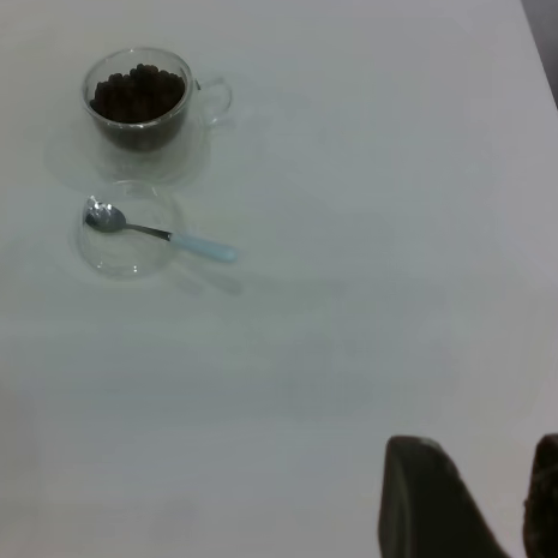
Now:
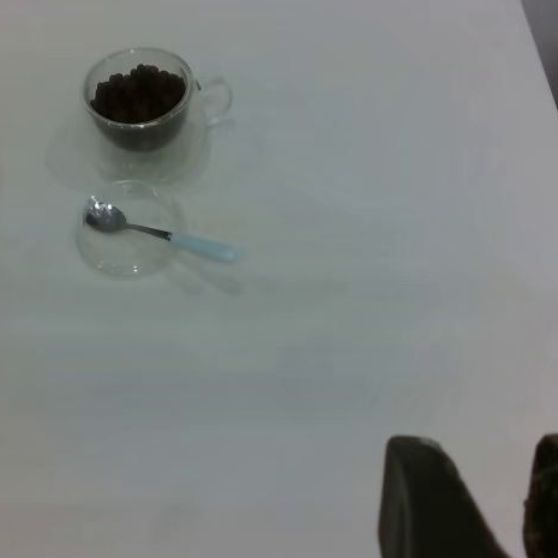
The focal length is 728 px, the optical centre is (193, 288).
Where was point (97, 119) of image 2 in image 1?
[97, 119]
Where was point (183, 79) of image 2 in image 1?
[182, 79]
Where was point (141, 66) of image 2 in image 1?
[140, 66]
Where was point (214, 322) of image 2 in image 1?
[214, 322]
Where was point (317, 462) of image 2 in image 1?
[318, 463]
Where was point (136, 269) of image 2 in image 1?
[135, 269]
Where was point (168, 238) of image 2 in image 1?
[168, 238]
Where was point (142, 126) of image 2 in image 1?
[141, 126]
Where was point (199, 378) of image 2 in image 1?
[199, 378]
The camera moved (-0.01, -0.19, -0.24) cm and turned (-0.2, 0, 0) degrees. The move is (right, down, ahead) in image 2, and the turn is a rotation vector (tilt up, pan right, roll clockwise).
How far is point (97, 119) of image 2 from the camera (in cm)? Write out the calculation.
Same point in image 1: (97, 119)
Lens distortion: small
Corrected for the turn = (97, 119) rotated by (0.2, 0, 0) degrees = (97, 116)
Parallax in y = 116 - 119 = -3 px, too small to triangulate
Estimated depth ≈ 55.9 cm
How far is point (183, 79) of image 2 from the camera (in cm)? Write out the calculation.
Same point in image 1: (182, 79)
Lens distortion: small
Corrected for the turn = (182, 79) rotated by (0.2, 0, 0) degrees = (182, 76)
Parallax in y = 76 - 79 = -3 px, too small to triangulate
Estimated depth ≈ 57.7 cm
